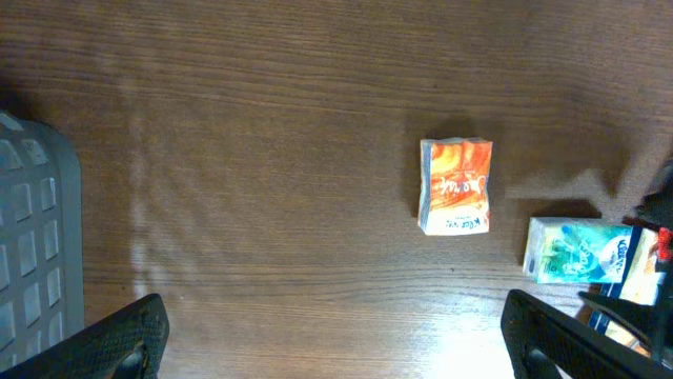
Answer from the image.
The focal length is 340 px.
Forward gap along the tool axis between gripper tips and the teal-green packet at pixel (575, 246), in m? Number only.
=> 0.159
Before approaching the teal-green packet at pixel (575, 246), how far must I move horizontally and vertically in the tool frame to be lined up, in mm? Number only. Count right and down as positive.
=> [196, 92]
